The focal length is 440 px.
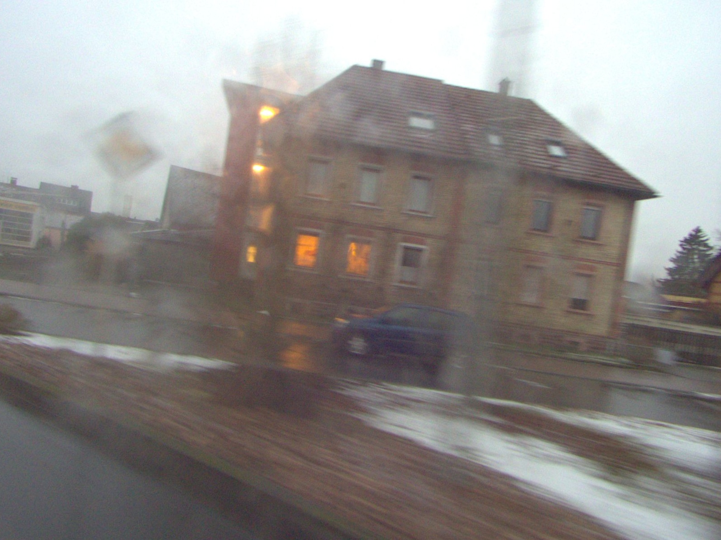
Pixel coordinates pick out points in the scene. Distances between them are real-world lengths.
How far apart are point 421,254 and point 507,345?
41.0 ft

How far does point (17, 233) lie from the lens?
39.6 meters

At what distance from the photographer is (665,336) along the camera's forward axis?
19562 millimetres

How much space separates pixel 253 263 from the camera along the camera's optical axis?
5480mm

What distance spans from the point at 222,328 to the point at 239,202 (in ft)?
5.82

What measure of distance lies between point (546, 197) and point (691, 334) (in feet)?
70.4

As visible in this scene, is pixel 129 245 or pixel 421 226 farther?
pixel 129 245

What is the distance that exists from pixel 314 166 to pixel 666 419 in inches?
327

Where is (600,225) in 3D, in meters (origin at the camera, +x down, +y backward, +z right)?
(-1.89, -19.50, 10.66)

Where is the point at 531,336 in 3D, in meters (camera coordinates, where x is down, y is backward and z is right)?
(0.83, -5.74, 2.24)

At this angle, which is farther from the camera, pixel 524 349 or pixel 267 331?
pixel 267 331

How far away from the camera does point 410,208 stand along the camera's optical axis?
63.4 ft

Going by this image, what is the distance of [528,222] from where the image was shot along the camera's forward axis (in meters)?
6.33

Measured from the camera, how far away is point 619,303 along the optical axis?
1943 centimetres

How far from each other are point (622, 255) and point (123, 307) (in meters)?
19.6

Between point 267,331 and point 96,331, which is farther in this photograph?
point 96,331

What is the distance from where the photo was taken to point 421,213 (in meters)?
19.1

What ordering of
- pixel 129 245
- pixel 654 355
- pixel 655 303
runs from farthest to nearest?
1. pixel 655 303
2. pixel 129 245
3. pixel 654 355

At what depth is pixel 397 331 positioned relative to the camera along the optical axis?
35.2 feet

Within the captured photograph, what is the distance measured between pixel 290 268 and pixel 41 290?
1204 centimetres

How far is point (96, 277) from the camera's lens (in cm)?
2118

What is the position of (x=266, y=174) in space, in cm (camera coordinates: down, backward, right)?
(-129, -634, -132)

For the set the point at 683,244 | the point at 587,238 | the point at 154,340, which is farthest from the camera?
the point at 683,244
